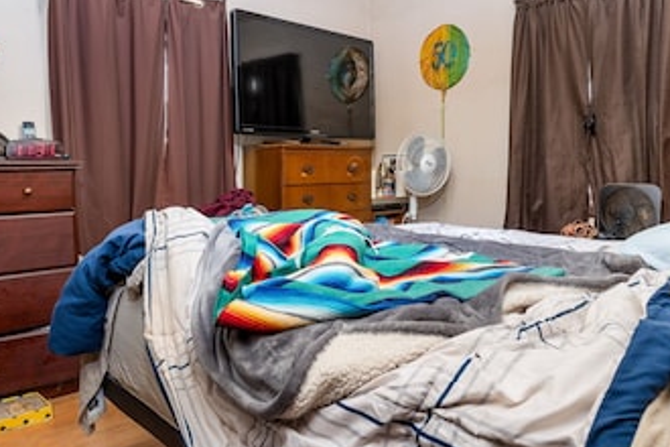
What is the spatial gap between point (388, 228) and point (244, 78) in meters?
1.83

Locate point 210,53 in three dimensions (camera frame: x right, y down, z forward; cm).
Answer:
(-73, -102, 338)

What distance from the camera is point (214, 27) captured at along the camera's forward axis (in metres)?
3.39

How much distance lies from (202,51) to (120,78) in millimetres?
505

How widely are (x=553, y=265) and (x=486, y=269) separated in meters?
0.33

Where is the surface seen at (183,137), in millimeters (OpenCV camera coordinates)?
(-857, -503, 3298)

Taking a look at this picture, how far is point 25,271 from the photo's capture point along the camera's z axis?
2.44m

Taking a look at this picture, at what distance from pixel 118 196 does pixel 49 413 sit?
1.22m

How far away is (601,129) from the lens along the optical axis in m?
3.03

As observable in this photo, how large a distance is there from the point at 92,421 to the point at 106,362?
0.18 metres

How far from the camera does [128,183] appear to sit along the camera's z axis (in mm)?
3155

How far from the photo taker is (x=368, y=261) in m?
1.34

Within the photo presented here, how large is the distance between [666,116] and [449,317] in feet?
8.11

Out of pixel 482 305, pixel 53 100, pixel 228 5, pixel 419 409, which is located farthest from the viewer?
pixel 228 5

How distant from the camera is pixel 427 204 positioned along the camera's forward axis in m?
4.16

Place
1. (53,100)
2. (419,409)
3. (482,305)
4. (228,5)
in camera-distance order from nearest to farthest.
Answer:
1. (419,409)
2. (482,305)
3. (53,100)
4. (228,5)

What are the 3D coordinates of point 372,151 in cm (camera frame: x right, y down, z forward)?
(32, -58, 443)

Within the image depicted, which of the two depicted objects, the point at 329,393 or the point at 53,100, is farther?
the point at 53,100

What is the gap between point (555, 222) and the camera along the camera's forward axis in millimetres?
3278

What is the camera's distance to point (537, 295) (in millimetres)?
1080

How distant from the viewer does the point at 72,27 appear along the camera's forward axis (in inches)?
114

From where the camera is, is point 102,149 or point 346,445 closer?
point 346,445
